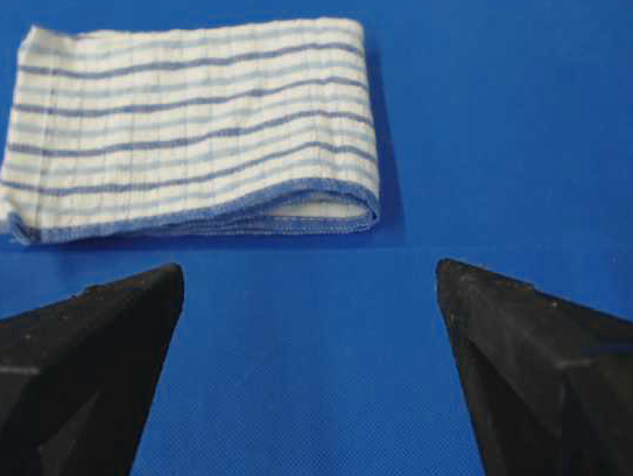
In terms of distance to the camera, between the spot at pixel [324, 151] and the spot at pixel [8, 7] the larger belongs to the spot at pixel [8, 7].
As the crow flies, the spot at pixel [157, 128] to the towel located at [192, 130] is 0.017 metres.
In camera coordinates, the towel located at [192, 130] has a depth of 0.373 metres.
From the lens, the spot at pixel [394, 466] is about 0.284 metres away.
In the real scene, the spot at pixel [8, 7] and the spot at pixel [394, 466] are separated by 0.345 metres, point to point.
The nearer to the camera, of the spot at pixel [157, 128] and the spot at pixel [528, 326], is the spot at pixel [528, 326].
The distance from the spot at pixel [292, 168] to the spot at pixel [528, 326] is 0.237 metres.
